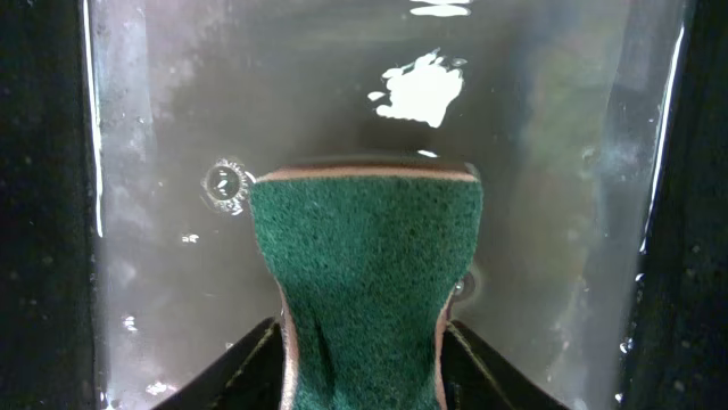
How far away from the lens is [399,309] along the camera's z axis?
0.285 feet

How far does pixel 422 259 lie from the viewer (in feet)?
0.279

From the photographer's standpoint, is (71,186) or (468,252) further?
(71,186)

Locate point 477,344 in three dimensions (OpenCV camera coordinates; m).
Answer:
(0.024, 0.029, 0.077)

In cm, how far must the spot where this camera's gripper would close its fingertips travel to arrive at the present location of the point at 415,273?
2.5

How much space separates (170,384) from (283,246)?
80 millimetres

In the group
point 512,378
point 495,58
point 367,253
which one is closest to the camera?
point 512,378

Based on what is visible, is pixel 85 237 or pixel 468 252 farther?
pixel 85 237

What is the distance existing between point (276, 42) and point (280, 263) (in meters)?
0.065

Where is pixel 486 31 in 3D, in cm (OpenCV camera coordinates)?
(3.6, -4.9, 10.5)

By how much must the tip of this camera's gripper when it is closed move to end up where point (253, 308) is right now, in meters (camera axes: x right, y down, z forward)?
(-0.035, -0.001, 0.026)

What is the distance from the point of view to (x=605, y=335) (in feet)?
0.384

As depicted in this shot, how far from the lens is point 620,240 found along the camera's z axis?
112mm

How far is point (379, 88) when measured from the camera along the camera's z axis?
10.9 centimetres

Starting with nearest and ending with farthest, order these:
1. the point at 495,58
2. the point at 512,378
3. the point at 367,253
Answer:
the point at 512,378, the point at 367,253, the point at 495,58

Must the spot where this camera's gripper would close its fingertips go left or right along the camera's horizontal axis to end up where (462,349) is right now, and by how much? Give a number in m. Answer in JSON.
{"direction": "right", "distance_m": 0.021}

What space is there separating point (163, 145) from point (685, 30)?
0.155m

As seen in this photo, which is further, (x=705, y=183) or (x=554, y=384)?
(x=554, y=384)

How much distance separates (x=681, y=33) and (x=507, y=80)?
0.049 m

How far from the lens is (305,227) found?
3.38 inches

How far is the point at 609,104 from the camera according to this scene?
0.350 ft

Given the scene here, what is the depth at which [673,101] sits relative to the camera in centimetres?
10.5

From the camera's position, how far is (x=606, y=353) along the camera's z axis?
0.118 m

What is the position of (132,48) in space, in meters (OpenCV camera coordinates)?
(-0.068, -0.047, 0.110)

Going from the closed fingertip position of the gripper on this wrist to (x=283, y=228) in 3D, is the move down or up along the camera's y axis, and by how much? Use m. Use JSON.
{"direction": "up", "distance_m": 0.029}

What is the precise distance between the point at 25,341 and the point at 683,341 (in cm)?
18.1
